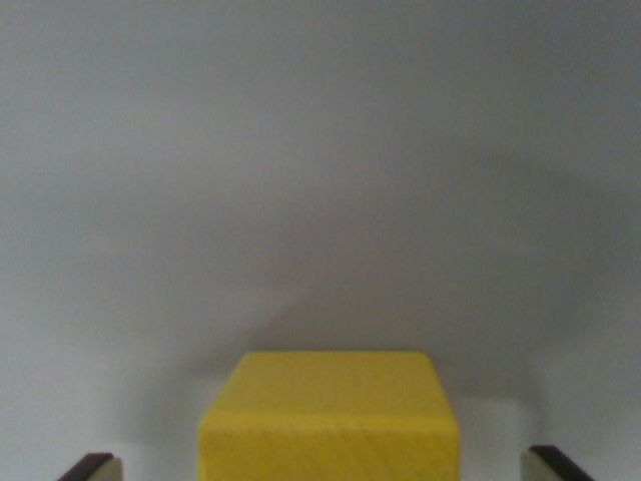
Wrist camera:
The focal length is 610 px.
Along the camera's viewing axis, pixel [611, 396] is 141 millimeters out.
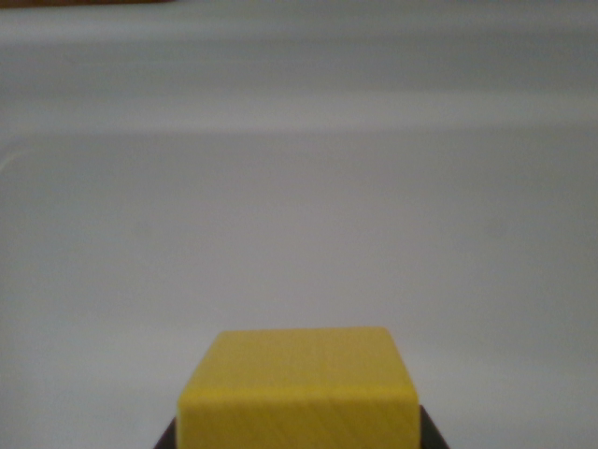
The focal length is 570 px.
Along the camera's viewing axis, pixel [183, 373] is 407 millimeters out.
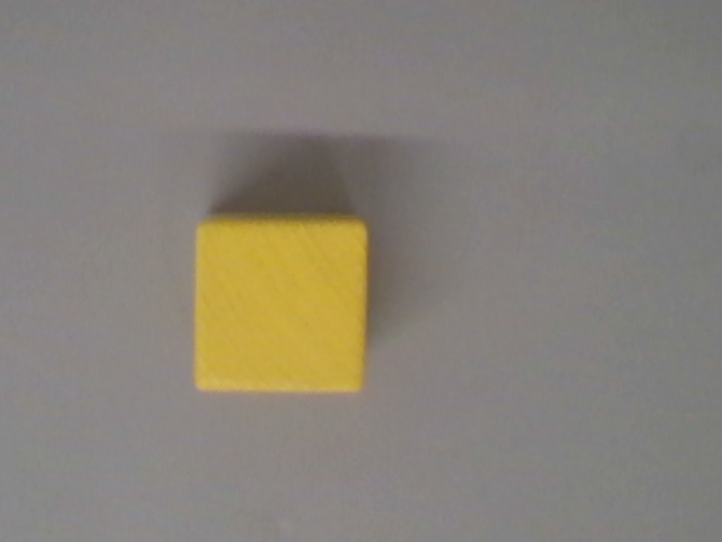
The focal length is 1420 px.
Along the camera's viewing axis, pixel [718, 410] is 421 millimeters out.
